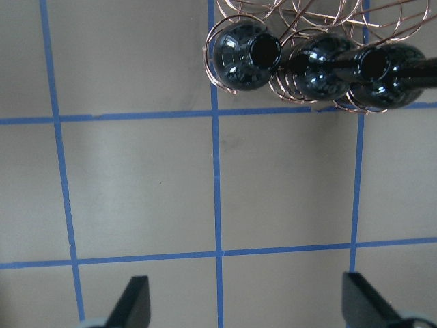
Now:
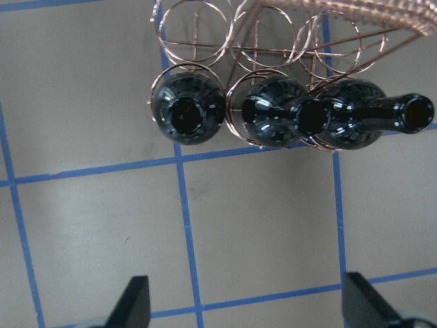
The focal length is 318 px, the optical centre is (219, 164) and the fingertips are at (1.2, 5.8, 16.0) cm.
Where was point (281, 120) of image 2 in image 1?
[334, 71]
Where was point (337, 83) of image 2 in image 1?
[381, 46]
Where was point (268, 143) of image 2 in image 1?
[312, 96]
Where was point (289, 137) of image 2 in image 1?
[334, 91]
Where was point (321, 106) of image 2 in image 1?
[382, 54]
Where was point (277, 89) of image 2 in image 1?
[330, 44]
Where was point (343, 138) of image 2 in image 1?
[382, 97]
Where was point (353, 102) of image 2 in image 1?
[398, 63]
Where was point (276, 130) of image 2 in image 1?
[328, 81]
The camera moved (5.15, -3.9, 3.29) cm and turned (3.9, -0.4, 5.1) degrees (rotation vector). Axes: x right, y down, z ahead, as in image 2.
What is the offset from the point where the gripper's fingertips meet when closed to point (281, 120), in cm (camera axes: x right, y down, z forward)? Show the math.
In image 1: (334, 71)
Lens distortion: small
With the camera's turn undone = (334, 71) rotated by (-3.9, 0.4, -5.1) degrees = (327, 84)
Parallax in x = 327 - 281 = 46 px
Pixels from centre = 327 - 219 = 108 px
Depth = (focal length · move right - pixels from centre · move ahead) / parallax = (318 · 5.15 - 108 · 3.29) / 46 = (1637.7 - 355.32) / 46 = 1282.38 / 46 = 27.9 cm
Right of the camera = (x - centre x) · depth / focal length = (281 - 219) · 27.9 / 318 = 5.4 cm
Down from the camera = (y - centre y) · depth / focal length = (120 - 164) · 27.9 / 318 = -3.9 cm
From the fingertips = (right, down, depth) - fingertips = (5.4, -3.9, 27.9) - (1.2, 5.8, 16.0) = (4.2, -9.7, 11.9) cm
Would the fingertips close on that exact spot? no
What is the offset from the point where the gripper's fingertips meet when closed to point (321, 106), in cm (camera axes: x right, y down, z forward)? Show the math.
In image 1: (382, 54)
Lens distortion: small
With the camera's turn undone = (382, 54) rotated by (-3.9, 0.4, -5.1) degrees = (372, 64)
Parallax in x = 372 - 321 = 51 px
Pixels from centre = 372 - 219 = 153 px
Depth = (focal length · move right - pixels from centre · move ahead) / parallax = (318 · 5.15 - 153 · 3.29) / 51 = (1637.7 - 503.37) / 51 = 1134.33 / 51 = 22.2 cm
Right of the camera = (x - centre x) · depth / focal length = (321 - 219) · 22.2 / 318 = 7.1 cm
Down from the camera = (y - centre y) · depth / focal length = (106 - 164) · 22.2 / 318 = -4.0 cm
From the fingertips = (right, down, depth) - fingertips = (7.1, -4.0, 22.2) - (1.2, 5.8, 16.0) = (5.9, -9.8, 6.2) cm
Would the fingertips close on that exact spot? no
